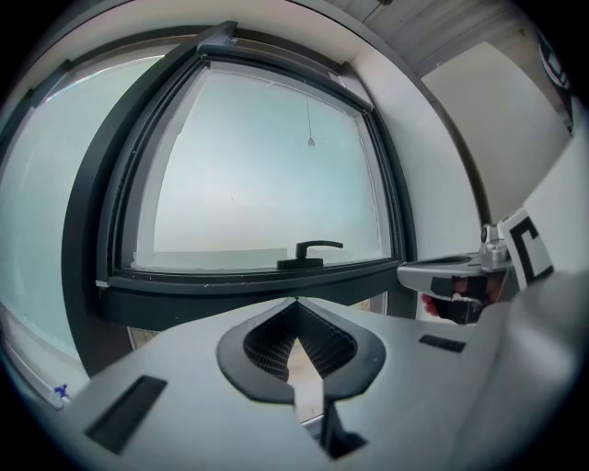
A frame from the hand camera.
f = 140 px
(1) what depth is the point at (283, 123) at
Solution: Around 16 inches
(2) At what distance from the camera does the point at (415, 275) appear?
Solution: Around 4 inches
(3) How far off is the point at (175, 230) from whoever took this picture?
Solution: Around 9 inches
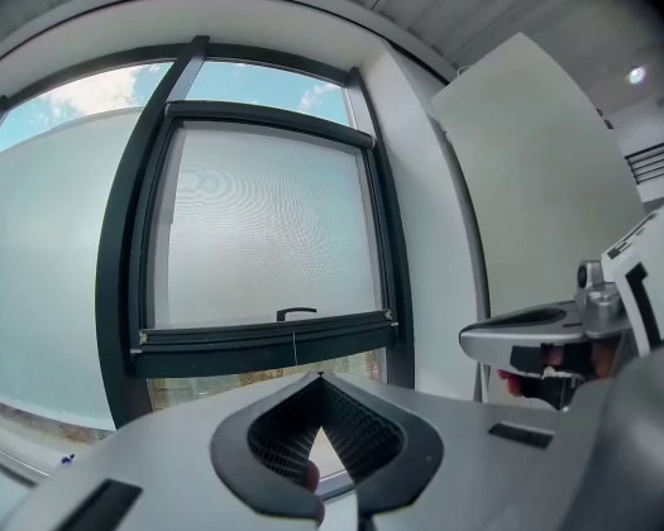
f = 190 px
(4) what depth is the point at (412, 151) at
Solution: Around 26 inches
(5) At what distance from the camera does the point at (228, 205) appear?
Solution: Around 22 inches
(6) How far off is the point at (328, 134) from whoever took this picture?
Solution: Around 28 inches
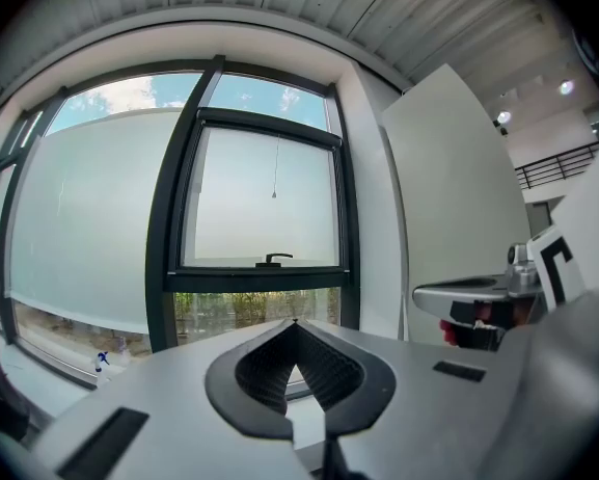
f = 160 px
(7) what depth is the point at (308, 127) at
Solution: Around 33 inches
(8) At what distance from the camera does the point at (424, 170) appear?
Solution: Around 18 inches
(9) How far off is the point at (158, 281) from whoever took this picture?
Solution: Around 18 inches
